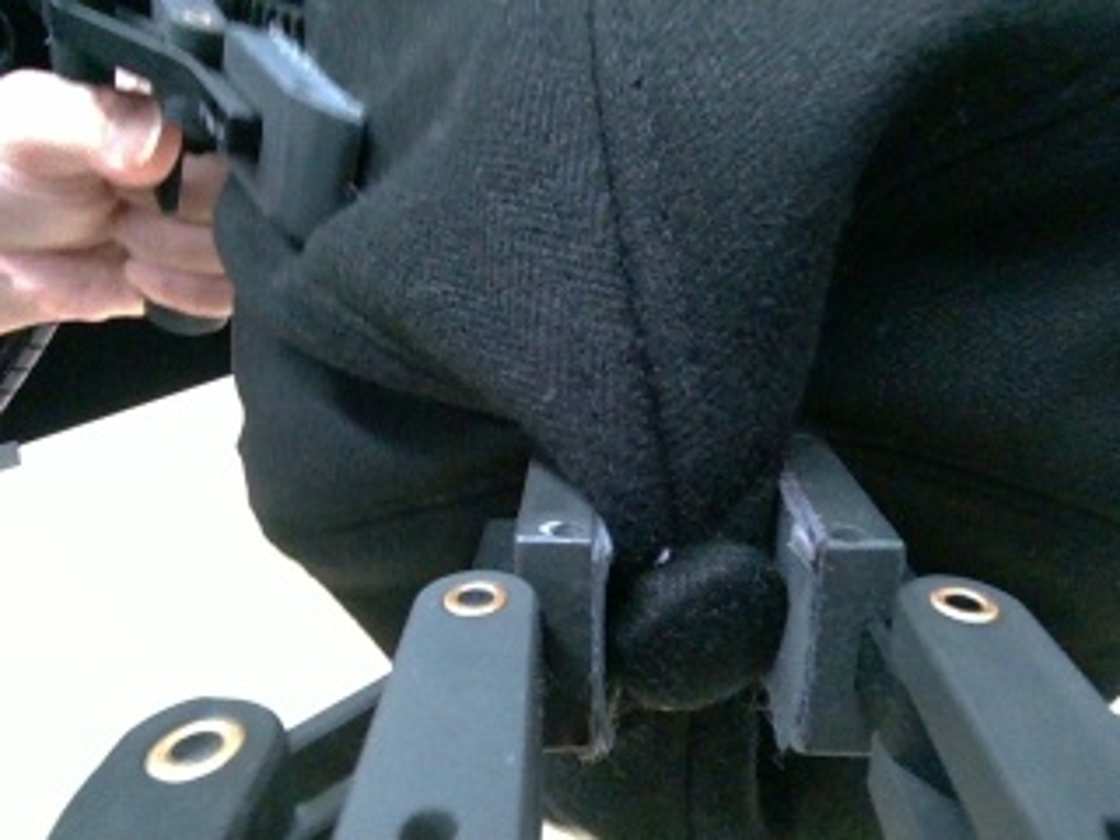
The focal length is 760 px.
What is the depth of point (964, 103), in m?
0.077
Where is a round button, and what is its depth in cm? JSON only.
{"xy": [698, 614], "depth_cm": 8.0}
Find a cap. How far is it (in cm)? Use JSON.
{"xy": [939, 264], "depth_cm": 8.9}
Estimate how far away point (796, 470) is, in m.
0.088
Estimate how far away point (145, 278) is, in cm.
22.9
